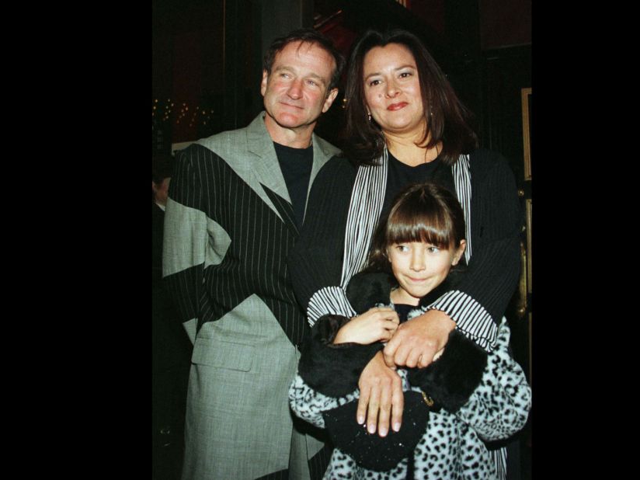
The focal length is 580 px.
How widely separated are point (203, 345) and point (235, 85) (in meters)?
0.68

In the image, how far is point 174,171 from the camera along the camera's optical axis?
143cm

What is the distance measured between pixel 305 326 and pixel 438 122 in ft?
1.78

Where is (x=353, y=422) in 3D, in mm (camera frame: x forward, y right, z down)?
(1097, 64, 349)

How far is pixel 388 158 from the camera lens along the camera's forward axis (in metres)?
1.24

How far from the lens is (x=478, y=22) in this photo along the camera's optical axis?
1.41 meters

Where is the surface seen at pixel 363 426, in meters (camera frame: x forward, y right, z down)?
(1.09, 0.08, 0.35)

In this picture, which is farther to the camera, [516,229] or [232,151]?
[232,151]

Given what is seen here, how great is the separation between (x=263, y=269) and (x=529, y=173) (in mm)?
660

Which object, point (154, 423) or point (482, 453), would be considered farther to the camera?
point (154, 423)

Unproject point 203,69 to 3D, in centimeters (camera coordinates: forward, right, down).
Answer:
(154, -31, -45)

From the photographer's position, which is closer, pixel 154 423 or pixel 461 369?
pixel 461 369

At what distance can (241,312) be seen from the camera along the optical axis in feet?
4.45

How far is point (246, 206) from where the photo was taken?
1367mm

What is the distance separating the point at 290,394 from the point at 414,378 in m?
0.26

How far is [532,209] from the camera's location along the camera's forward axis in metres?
1.28

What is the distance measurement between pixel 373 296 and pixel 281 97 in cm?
54

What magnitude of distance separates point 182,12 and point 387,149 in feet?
2.29

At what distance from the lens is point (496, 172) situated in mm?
1197

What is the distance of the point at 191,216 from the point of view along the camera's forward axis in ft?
4.62

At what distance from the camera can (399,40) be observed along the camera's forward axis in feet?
3.94
